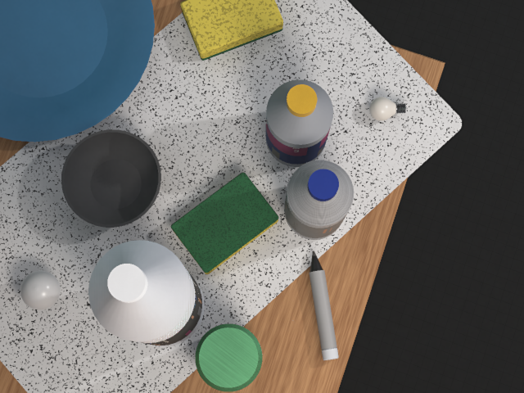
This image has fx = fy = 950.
How far does the camera sit from the bowl @ 110,178 (millimetres)? Leave out the unit. Answer: 1078
What depth would a depth sensor at the camera report for the bulb @ 385,108 (millimetres)? Leave out the unit. Answer: 1070
How far is the bowl @ 110,178 away from the bulb @ 385,108 (millimetres)? Leave out the unit. Answer: 320
